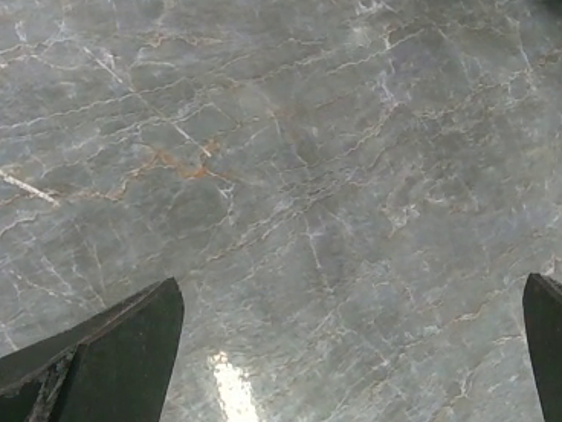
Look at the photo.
Question: What distance separates the spot at (300, 412) from the camera?
[A] 693 millimeters [B] 360 millimeters
Answer: B

Question: Tell me how far into the scene the spot at (490, 207) sits, measured from the camera.
[A] 57 millimeters [B] 440 millimeters [C] 112 millimeters [D] 222 millimeters
Answer: B

Question: nearer the camera? the spot at (129, 68) or the spot at (501, 84)
[A] the spot at (129, 68) [B] the spot at (501, 84)
Answer: A

